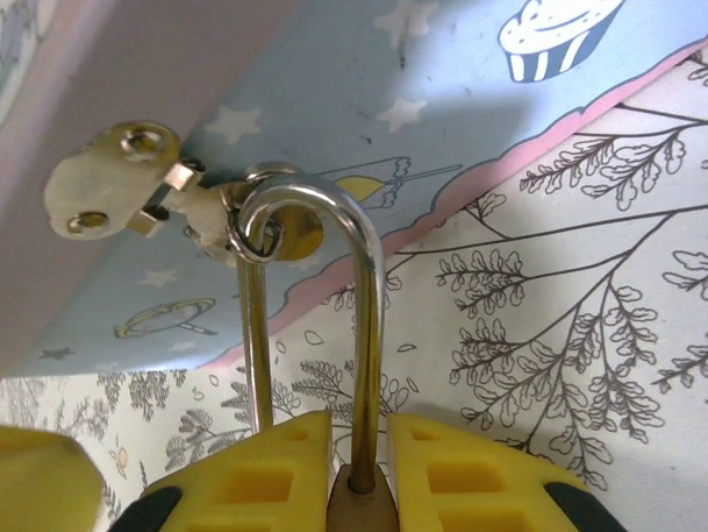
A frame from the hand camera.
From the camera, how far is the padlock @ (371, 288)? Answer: 7.2cm
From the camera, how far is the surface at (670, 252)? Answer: 7.1cm
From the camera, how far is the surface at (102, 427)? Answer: 19.9cm
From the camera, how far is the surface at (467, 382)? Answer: 9.0cm
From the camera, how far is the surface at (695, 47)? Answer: 7.1cm
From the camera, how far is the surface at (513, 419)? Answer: 8.4cm
